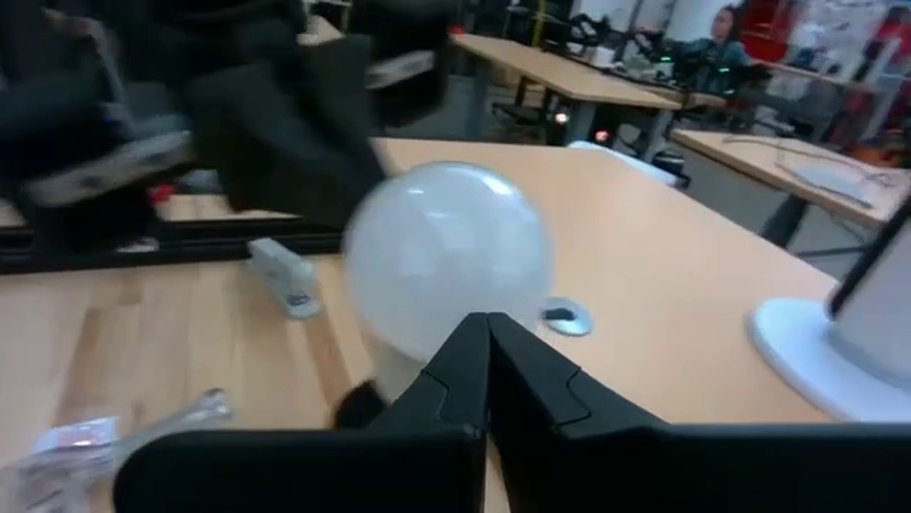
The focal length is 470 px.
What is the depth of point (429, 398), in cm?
6.6
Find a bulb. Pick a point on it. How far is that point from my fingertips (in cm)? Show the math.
Where the fingertips would meet: pixel (497, 332), depth ≈ 10.9 cm
Bulb: pixel (447, 240), depth ≈ 12.0 cm
Forward = object depth − fingertip depth = 12.0 − 10.9 = 1.1 cm
Right of the fingertips ≈ -1.2 cm
Down from the fingertips ≈ -2.2 cm
Total distance = √(forward² + right² + down²) = √(1.1² + (-1.2)² + (-2.2)²) = 2.7 cm
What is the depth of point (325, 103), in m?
0.166
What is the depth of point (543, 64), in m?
2.819
